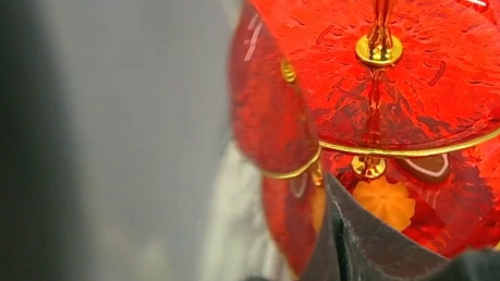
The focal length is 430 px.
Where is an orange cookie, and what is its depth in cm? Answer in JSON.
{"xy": [387, 202], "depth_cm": 27.7}
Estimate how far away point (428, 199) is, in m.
0.277
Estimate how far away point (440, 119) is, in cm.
17.6
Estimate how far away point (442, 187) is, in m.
0.280
